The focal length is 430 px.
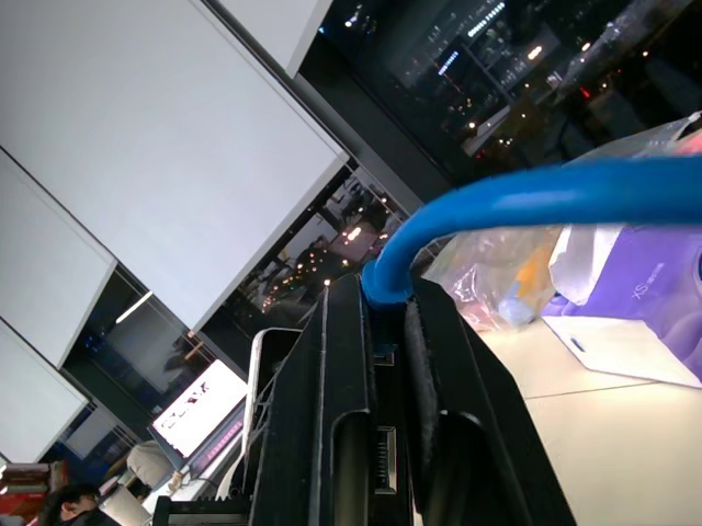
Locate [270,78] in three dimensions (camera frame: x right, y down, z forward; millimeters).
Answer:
(-158, -391, 905)

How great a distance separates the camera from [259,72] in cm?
91.3

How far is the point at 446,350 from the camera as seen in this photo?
6.7 cm

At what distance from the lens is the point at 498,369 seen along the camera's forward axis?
2.64 inches

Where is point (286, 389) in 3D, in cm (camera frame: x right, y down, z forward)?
(-0.9, 1.8, 6.3)

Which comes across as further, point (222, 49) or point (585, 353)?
point (222, 49)

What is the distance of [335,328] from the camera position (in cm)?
7.0

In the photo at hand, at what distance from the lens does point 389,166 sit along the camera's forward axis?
2.999ft

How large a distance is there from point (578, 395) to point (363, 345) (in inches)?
13.57

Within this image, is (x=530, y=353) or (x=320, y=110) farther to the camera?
(x=320, y=110)

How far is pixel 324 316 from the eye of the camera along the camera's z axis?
74 mm

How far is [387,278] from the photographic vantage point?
76mm

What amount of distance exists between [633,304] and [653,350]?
31 millimetres

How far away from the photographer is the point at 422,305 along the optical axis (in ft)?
0.247

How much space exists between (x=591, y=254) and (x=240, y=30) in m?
0.852

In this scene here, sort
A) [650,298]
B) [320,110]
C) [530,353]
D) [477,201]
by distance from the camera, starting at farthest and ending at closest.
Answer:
[320,110], [530,353], [650,298], [477,201]
